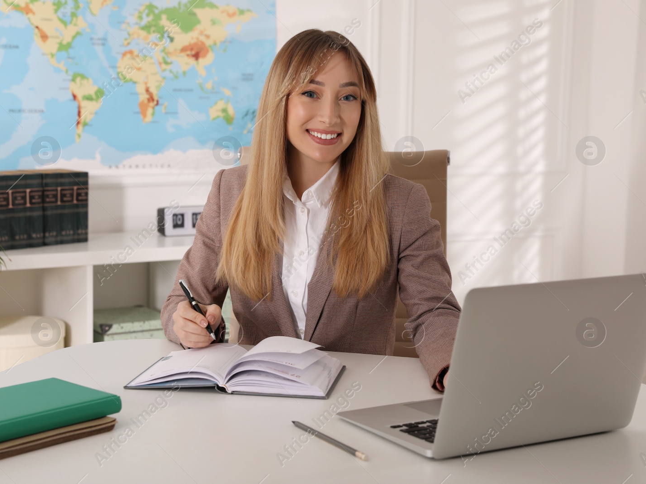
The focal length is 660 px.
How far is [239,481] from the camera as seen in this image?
81 centimetres

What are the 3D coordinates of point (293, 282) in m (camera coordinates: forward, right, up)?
(1.58, -0.07, -0.10)

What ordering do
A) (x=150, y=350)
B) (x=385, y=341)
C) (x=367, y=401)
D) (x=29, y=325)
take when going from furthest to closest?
1. (x=29, y=325)
2. (x=385, y=341)
3. (x=150, y=350)
4. (x=367, y=401)

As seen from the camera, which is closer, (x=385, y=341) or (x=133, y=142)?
(x=385, y=341)

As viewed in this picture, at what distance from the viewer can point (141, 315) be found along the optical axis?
2.69 meters

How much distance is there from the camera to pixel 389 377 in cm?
124

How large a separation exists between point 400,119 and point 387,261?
6.47ft

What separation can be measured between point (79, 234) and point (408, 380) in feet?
5.73

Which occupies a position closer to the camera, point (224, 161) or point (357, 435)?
point (357, 435)

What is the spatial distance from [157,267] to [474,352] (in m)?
2.24

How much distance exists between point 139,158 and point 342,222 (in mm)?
1611

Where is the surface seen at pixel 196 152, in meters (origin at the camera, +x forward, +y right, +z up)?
(3.01, -0.58, 0.41)

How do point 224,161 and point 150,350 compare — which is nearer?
point 150,350

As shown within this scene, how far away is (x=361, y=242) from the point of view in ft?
5.02

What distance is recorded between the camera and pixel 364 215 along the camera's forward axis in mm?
1565

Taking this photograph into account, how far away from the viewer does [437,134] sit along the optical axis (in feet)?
11.5

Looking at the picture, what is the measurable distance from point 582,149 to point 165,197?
2305mm

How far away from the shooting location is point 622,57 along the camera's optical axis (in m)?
3.39

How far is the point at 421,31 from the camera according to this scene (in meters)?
3.39

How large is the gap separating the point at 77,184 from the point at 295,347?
1643 mm

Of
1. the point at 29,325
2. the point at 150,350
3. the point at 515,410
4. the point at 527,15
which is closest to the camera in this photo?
the point at 515,410

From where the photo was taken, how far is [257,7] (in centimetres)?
304

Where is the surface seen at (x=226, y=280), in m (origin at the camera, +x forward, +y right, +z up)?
(1.61, -0.23, -0.09)
